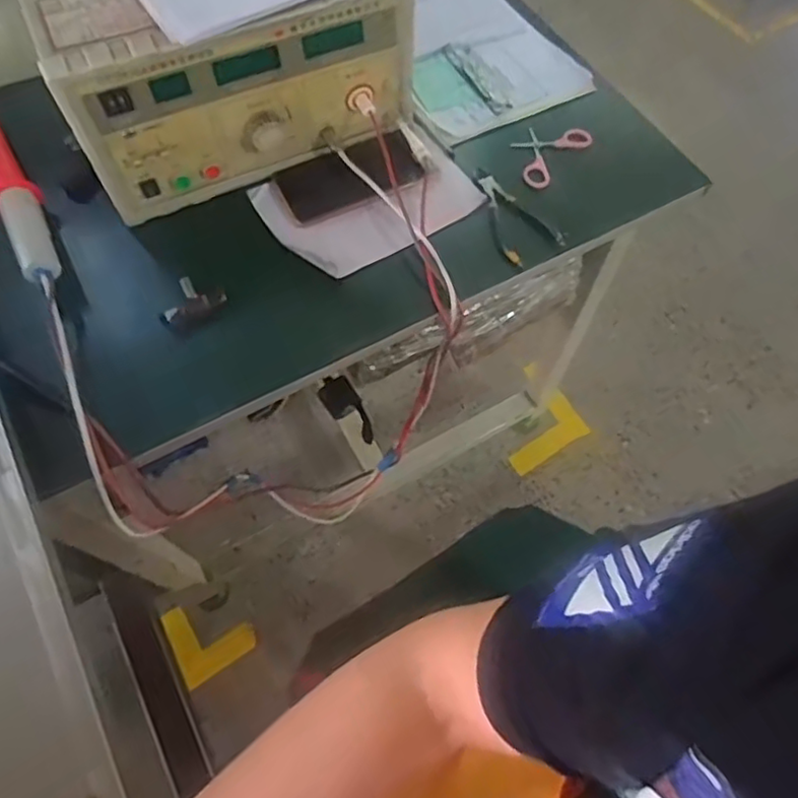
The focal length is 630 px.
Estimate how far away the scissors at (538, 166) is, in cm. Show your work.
Opposite edges: (526, 186), (586, 130)
Physical size across the line of sight ≈ 9.1 cm
Apparent size = sqrt((586 - 526)^2 + (186 - 130)^2) = 82 px
Depth = focal length * physical size / apparent size = 630 * 9.1 / 82 = 69.9 cm
